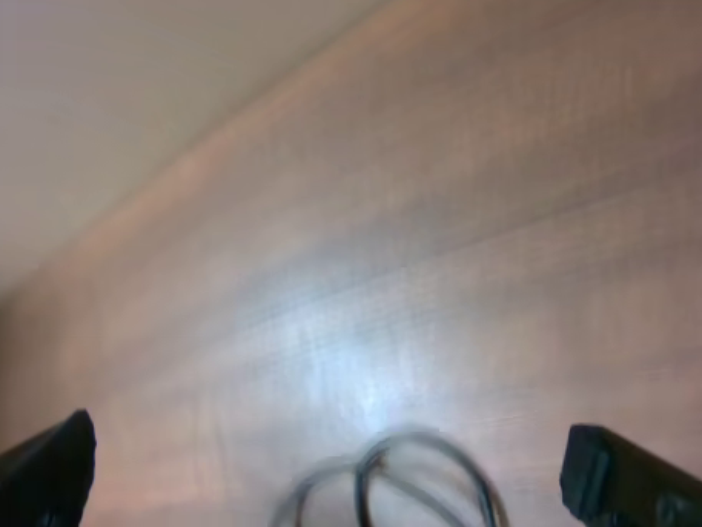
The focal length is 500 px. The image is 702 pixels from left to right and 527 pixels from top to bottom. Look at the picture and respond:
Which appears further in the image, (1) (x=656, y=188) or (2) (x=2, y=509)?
(1) (x=656, y=188)

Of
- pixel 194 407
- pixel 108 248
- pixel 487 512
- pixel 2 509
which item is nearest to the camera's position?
pixel 2 509

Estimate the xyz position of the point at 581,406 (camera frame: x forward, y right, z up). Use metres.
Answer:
(0.292, 0.134, -0.083)

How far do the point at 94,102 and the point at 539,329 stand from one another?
453mm

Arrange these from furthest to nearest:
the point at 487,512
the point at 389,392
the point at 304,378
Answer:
the point at 304,378, the point at 389,392, the point at 487,512

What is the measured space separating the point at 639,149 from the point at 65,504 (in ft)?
1.055

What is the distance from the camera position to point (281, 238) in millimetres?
464

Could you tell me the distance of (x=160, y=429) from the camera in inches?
20.97

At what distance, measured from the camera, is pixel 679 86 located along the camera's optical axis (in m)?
0.286

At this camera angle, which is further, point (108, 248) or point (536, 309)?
point (108, 248)

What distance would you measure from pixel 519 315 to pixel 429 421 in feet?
0.318

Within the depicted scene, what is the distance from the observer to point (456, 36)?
1.249 feet

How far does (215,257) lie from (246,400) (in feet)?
0.503

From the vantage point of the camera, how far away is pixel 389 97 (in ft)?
1.352

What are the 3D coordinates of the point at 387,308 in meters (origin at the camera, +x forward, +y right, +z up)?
(0.382, 0.028, -0.034)

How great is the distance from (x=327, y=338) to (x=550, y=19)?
0.933ft

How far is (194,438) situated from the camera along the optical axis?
19.54 inches

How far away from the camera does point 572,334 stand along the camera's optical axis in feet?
0.986

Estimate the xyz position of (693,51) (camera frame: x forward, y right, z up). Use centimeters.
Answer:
(28.5, 19.4, 12.0)

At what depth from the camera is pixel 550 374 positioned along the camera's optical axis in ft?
1.000

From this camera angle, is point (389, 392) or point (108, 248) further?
point (108, 248)

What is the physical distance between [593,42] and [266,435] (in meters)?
0.391

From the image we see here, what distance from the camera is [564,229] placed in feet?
1.026
